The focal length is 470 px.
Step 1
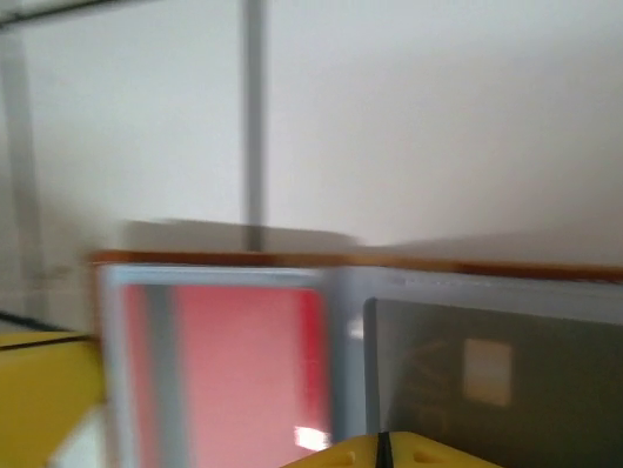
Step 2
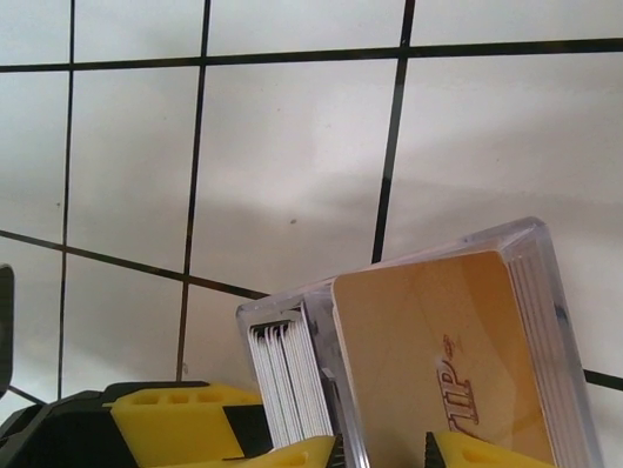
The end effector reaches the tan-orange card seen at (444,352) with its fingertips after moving 14 mm to the right, 11 mm up and 21 mm forward.
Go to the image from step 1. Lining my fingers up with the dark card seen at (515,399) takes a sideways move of 25 mm to the right.
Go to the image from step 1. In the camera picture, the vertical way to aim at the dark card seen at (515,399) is up.
